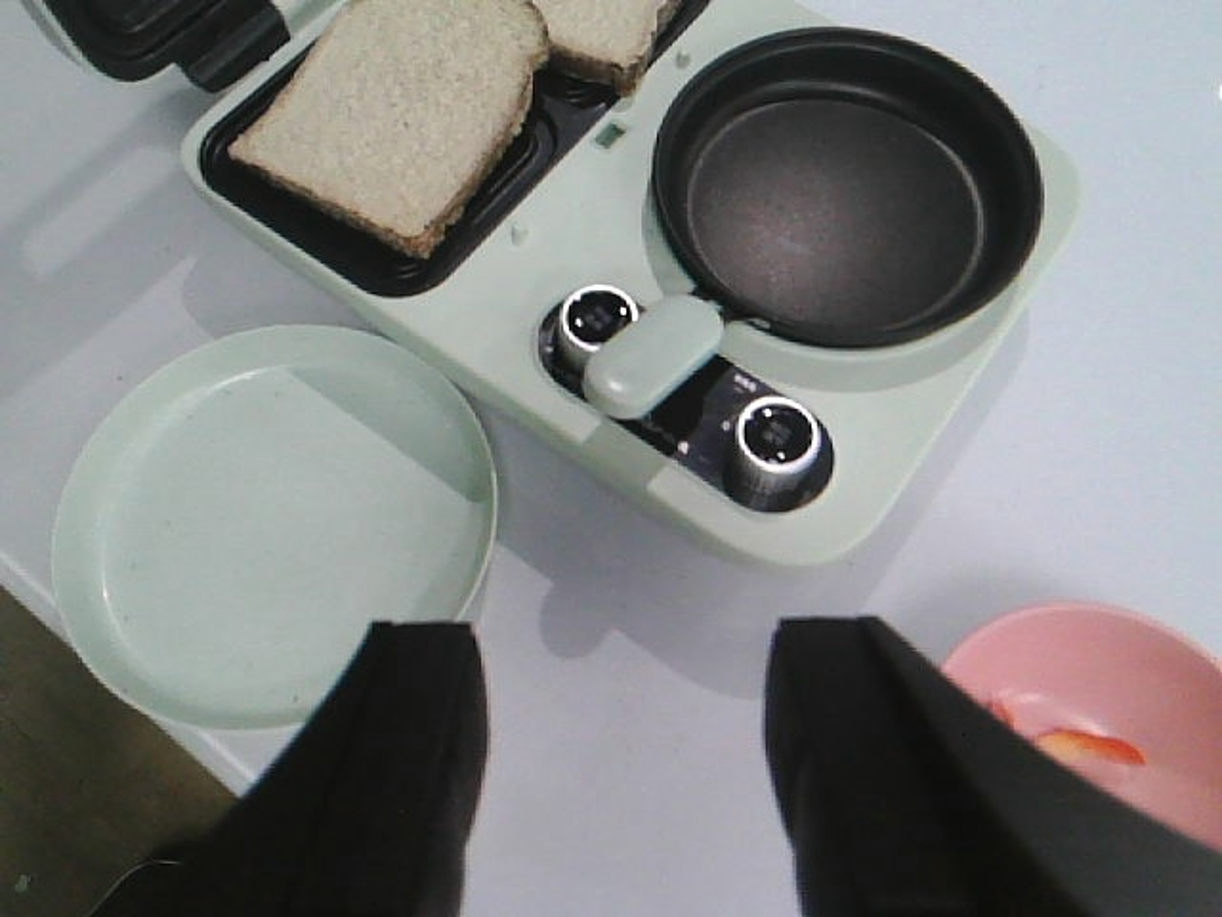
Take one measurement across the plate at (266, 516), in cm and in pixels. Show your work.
Real span ~ 18.5 cm
Edge pixels: (73, 643), (466, 400)
Span in the image = sqrt((466 - 73)**2 + (643 - 400)**2) = 462 px
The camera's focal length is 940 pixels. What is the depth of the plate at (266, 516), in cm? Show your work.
Depth = focal length * real span / span in the image = 940 * 18.5 / 462 = 37.6 cm
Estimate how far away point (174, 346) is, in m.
0.454
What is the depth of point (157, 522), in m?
0.412
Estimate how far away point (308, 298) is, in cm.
46.5
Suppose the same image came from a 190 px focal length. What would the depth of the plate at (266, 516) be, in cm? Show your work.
Depth = focal length * real span / span in the image = 190 * 18.5 / 462 = 7.6 cm
